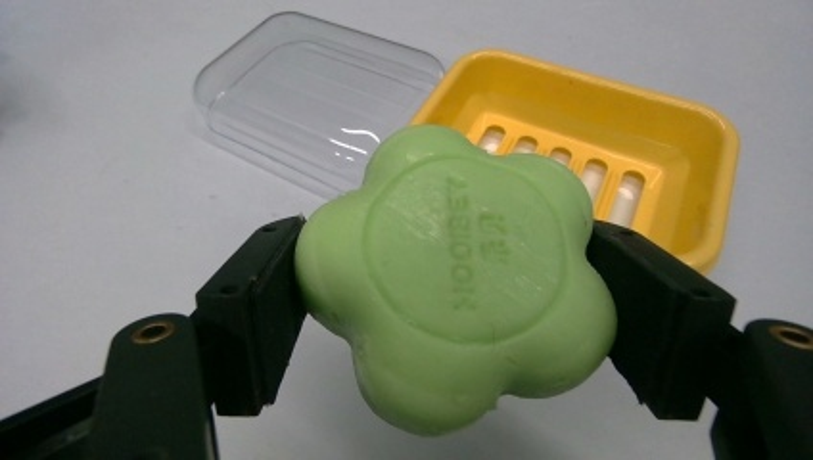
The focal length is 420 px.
Query: From the camera's viewpoint, should the lid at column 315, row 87 be moved right or left to close the sideways gap to the green soap?
Result: right
Query: To bring the green soap toward the lid, should the gripper drag it rightward in the image?
Result: no
Query: In a re-render with exponential distance fog, which would show stronger contrast, the green soap or the lid?
Result: the green soap
